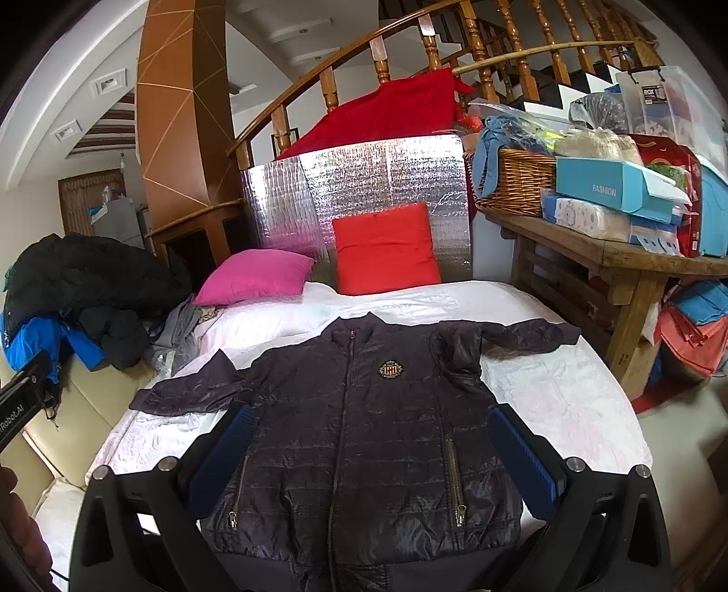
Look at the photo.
Prompt: Which has the larger distance to the camera, the surface at [397, 493] or the surface at [585, 211]?
[a] the surface at [397, 493] [b] the surface at [585, 211]
Response: b

Prompt: Is the surface at [328, 508] at a shallower depth than the surface at [592, 366]?
[a] Yes [b] No
Response: a

Prompt: From this vantage point, how far off is the surface at [275, 262]?
[a] 0.928 m [b] 0.429 m [c] 2.007 m
Response: a

Prompt: Please verify whether the lens is less than 0.4 m from the surface at [407, 140].
[a] Yes [b] No
Response: b

Prompt: distance camera the surface at [533, 193]
[a] 0.673 m [b] 1.403 m
Response: a

Prompt: What's the spatial distance between the surface at [328, 508] and the surface at [592, 366]?
[a] 0.592 m [b] 0.331 m [c] 0.103 m [d] 0.184 m
Response: a

Prompt: How far apart are the surface at [407, 140] and the surface at [397, 493] in real space, point to point?
[a] 2.191 m [b] 0.646 m [c] 1.189 m
Response: c

